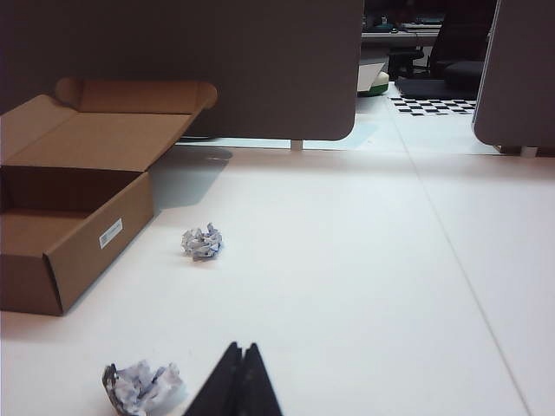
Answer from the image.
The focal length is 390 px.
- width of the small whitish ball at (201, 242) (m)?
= 0.043
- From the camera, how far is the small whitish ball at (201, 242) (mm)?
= 409
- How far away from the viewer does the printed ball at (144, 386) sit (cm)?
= 26.1
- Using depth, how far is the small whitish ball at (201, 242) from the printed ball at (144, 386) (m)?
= 0.170
